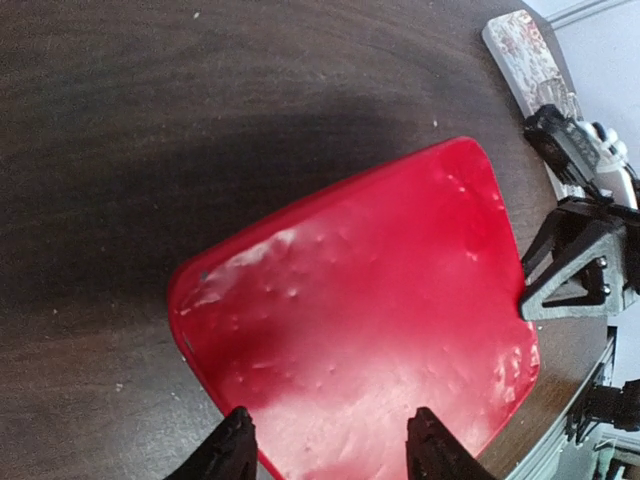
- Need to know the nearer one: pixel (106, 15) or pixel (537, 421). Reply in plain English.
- Pixel (106, 15) and pixel (537, 421) differ in depth, and the closer of them is pixel (106, 15).
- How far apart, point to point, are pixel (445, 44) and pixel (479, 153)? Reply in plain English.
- The distance separating pixel (445, 44) and pixel (479, 153) is roughly 7.4 inches.
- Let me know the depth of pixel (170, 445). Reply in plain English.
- Pixel (170, 445) sits 5.8 inches from the camera.
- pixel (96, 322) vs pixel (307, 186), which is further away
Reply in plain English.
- Given pixel (96, 322) and pixel (307, 186), the farther one from the lens is pixel (307, 186).
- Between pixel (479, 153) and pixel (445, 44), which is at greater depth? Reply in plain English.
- Of the pair pixel (479, 153) and pixel (445, 44), the one farther out is pixel (445, 44).
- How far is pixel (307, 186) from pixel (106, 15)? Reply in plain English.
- Straight-line distance, pixel (307, 186) to pixel (106, 15): 6.6 inches.
